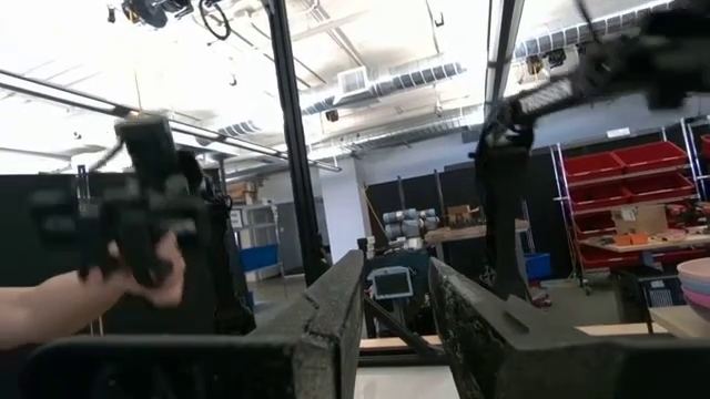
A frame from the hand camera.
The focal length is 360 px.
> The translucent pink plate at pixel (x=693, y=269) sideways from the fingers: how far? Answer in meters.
right: 0.290 m
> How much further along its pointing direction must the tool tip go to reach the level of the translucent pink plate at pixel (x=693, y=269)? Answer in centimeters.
17.8 cm
